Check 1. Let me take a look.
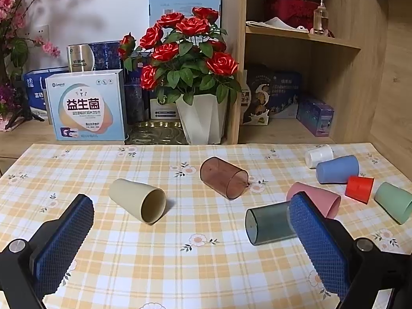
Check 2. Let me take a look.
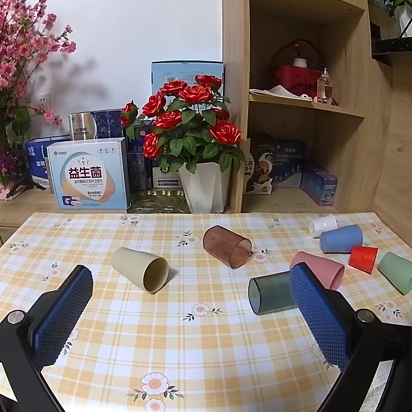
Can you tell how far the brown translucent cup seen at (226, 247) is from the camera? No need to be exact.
49 cm, roughly.
